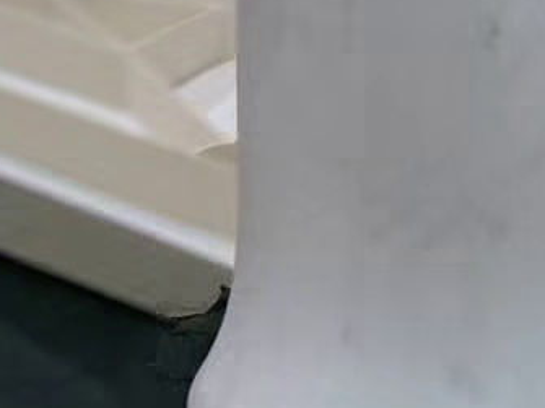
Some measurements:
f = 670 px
How far does the camera sit from pixel (x=448, y=332), in inches?
2.2
What is the distance between the camera and pixel (x=30, y=234), in inches?
9.7
I'd like the distance from the camera to pixel (x=43, y=244). Answer in inches.
9.7
Checking: how far is pixel (x=241, y=280) from my camera right now, in inches?
2.7
